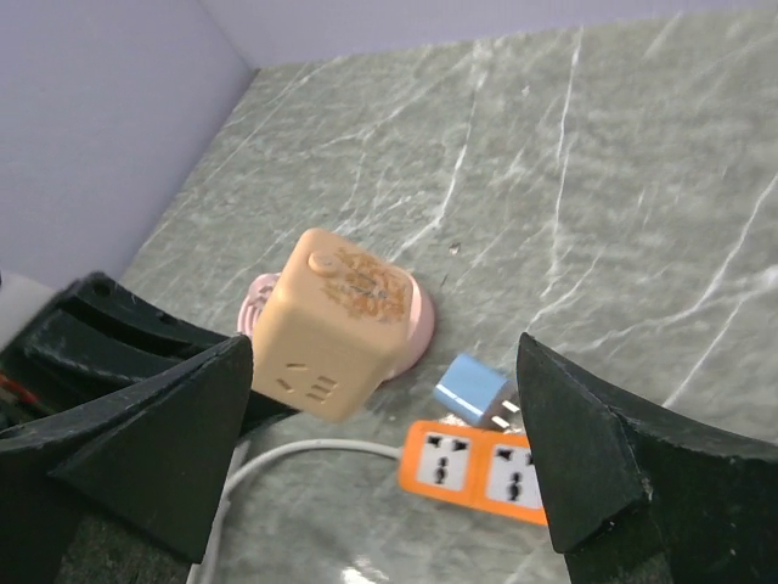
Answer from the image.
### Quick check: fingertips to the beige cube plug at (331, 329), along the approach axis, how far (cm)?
approx. 2.3 centimeters

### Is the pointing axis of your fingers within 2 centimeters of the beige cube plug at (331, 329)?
no

